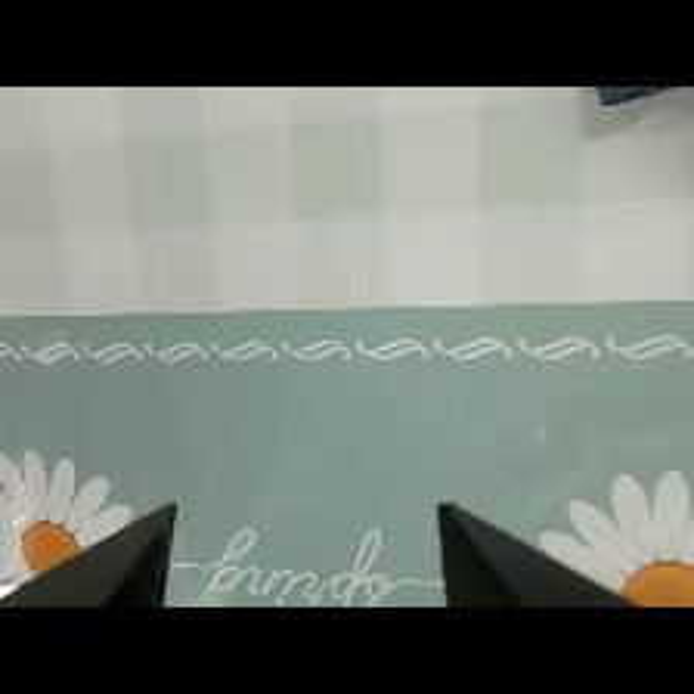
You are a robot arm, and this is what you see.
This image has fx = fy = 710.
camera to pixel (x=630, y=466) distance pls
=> 31.4 cm
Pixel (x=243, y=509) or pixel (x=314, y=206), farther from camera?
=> pixel (x=243, y=509)
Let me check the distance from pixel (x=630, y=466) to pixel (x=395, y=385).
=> 10.9 cm
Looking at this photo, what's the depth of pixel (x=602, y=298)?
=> 29.9 cm
